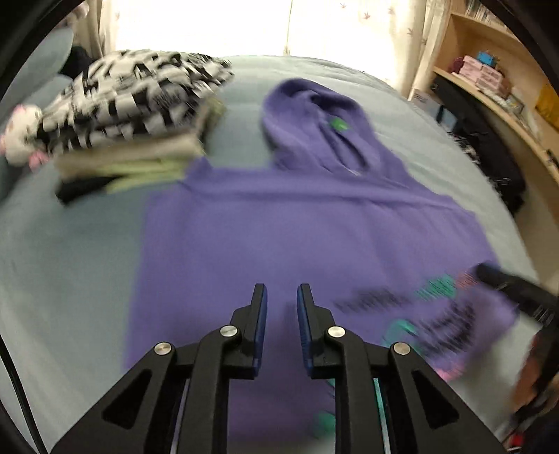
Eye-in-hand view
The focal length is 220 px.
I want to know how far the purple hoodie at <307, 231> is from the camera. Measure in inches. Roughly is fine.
Maybe 9 inches.
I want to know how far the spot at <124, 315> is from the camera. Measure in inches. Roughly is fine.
Maybe 6 inches.
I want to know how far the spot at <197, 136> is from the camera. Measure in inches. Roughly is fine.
Maybe 10 inches.
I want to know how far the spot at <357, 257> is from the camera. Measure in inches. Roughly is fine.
Maybe 8 inches.
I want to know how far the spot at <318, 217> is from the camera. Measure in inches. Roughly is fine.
Maybe 9 inches.
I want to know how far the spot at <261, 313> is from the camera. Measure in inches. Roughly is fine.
Maybe 4 inches.
